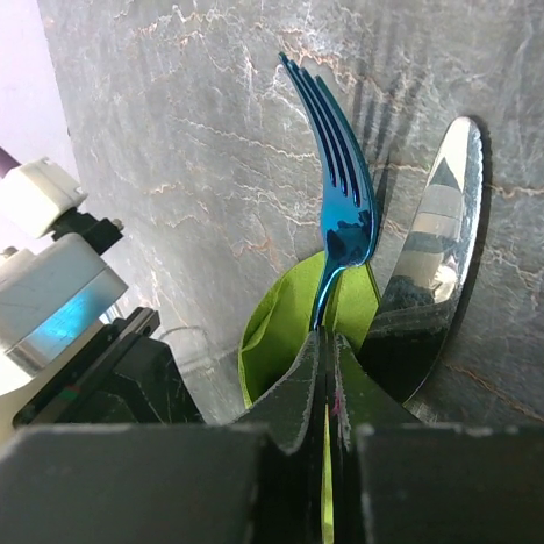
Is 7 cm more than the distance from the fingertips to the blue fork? yep
